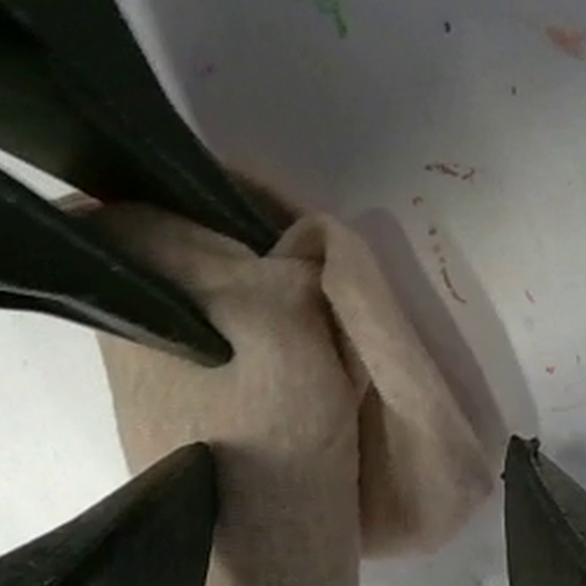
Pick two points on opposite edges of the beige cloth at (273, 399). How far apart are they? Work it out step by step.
True size ≈ 5.4 cm
Opposite edges: (128, 460), (418, 340)
Size in pixels = √((418 - 128)² + (460 - 340)²) = 314 px
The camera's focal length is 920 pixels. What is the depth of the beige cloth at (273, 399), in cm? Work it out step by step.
Distance = focal length · true size / size in pixels = 920 · 5.4 / 314 = 15.8 cm
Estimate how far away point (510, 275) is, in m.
0.143
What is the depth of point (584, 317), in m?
0.139
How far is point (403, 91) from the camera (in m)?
0.140
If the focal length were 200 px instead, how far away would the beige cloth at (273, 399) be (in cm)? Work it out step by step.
Distance = focal length · true size / size in pixels = 200 · 5.4 / 314 = 3.4 cm
